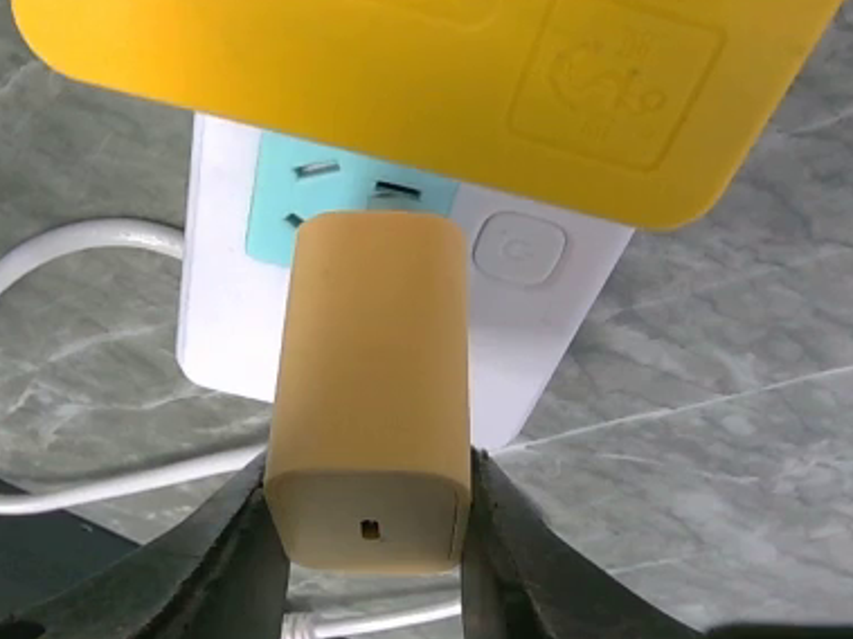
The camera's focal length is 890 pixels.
Question: Scanning the image from left to right, is the white power strip at column 541, row 259 passed before the yellow plug at column 367, row 473?
a) yes
b) no
Answer: b)

Question: If you tore the picture into two strips with a vertical tear separating the white power strip at column 541, row 259 from the yellow plug at column 367, row 473, which strip would the white power strip at column 541, row 259 be on, the left or right strip?
a) left
b) right
Answer: b)

